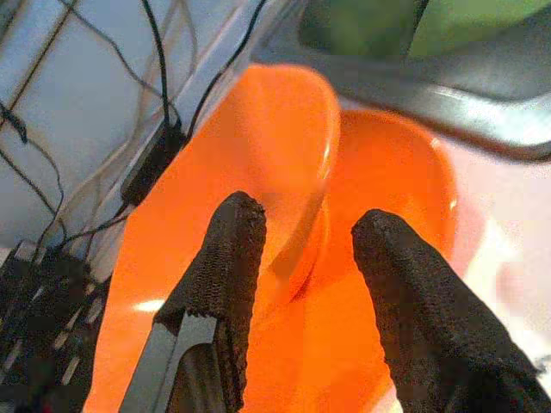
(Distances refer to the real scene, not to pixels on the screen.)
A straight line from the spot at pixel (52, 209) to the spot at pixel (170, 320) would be 0.571 metres long.
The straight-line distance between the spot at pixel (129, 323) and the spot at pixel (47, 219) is 0.414 metres.
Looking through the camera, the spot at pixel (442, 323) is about 0.060 metres away.
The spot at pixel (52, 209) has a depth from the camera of 0.532 metres.
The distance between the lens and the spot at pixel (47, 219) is 0.539 metres.
